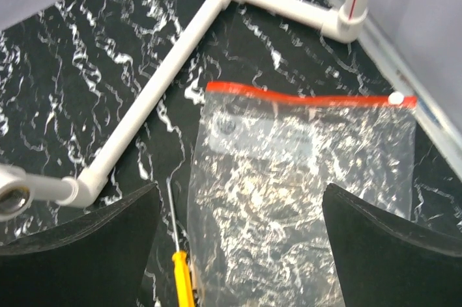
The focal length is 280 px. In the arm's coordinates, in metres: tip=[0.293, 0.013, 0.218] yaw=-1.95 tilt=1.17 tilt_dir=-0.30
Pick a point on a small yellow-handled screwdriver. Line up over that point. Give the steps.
Small yellow-handled screwdriver: pixel (183, 281)
Spot straight below the gripper: (266, 215)
Gap right in the picture ≈ -0.096 m
Gap up in the picture ≈ -0.074 m
Picture right, in the arm's axes = (cos(yaw), sin(yaw)) = (cos(-1.95), sin(-1.95)) = (-0.370, -0.929)
Picture up, in the arm's axes = (-sin(yaw), cos(yaw)) = (0.929, -0.370)
Move = gap right · picture right + gap up · picture up = -0.096 · (-0.370, -0.929) + (-0.074) · (0.929, -0.370) = (-0.033, 0.117) m
Target = tip + move = (0.293, 0.013) + (-0.033, 0.117) = (0.260, 0.130) m
Length of the move = √((-0.033)² + 0.117²) = 0.122 m
Lined up before moving (within 0.02 m)? 0.122 ≥ 0.02, so no
